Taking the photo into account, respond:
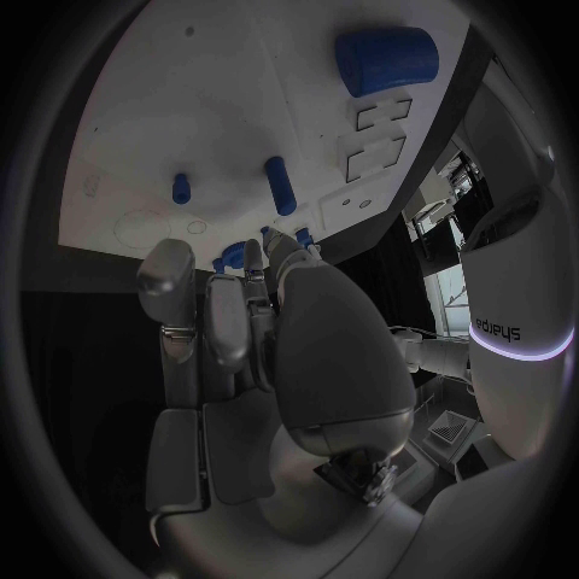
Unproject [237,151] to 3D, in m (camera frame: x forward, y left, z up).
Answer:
(0.093, 0.033, 0.076)

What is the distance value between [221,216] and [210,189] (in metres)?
0.04

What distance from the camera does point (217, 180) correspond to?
109 millimetres

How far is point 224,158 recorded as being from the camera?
95mm

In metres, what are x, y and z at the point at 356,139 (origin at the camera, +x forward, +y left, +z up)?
(0.114, -0.063, 0.107)

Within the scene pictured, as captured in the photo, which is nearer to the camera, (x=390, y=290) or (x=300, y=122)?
(x=300, y=122)

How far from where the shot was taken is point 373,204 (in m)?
0.27

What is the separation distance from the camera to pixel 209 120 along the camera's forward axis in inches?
2.62

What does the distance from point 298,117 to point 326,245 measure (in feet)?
1.11

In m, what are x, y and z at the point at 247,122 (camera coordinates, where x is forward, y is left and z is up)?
(0.078, 0.023, 0.082)

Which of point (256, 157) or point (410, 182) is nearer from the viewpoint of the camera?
point (256, 157)

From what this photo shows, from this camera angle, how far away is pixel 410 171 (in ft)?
0.66

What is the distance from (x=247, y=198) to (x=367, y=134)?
0.12 meters

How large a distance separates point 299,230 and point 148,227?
21.5 centimetres

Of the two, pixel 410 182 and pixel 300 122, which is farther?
pixel 410 182

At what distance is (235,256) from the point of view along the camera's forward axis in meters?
0.25

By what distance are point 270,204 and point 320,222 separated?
11.7 centimetres

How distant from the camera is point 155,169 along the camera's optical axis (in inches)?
2.90

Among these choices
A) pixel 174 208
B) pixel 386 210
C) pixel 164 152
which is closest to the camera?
pixel 164 152

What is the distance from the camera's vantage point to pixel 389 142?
0.11 meters

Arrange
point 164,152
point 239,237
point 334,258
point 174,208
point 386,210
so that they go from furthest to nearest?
1. point 334,258
2. point 386,210
3. point 239,237
4. point 174,208
5. point 164,152

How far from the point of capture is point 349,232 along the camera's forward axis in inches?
15.31

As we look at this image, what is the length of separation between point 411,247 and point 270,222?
168.6cm
